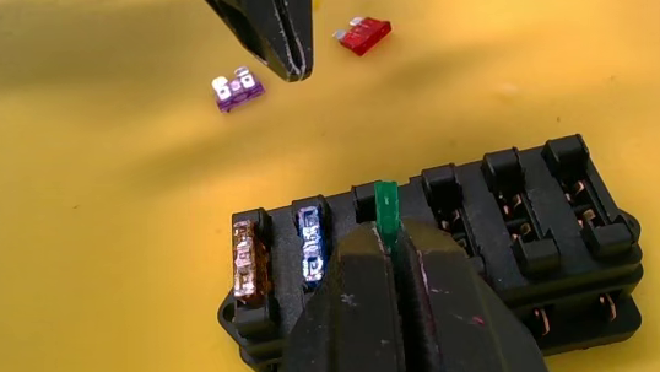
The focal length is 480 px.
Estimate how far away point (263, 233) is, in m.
0.121
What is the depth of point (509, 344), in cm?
6.4
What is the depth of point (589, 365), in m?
0.116
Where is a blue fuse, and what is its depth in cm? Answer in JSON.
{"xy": [310, 226], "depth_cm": 11.7}
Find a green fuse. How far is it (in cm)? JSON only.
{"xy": [387, 190], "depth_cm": 10.4}
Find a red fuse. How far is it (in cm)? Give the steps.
Position in the image: (367, 31)
Endpoints: (346, 46), (378, 19)
Size in pixels = √((378 - 346)² + (46 - 19)²) = 42 px
True size ≈ 1.8 cm
Depth = focal length × true size / size in pixels = 480 × 1.8 / 42 = 20.6 cm
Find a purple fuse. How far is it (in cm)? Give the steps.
Position in the image: (244, 86)
Endpoints: (217, 97), (255, 77)
Size in pixels = √((255 - 217)² + (97 - 77)²) = 43 px
True size ≈ 1.7 cm
Depth = focal length × true size / size in pixels = 480 × 1.7 / 43 = 19.0 cm
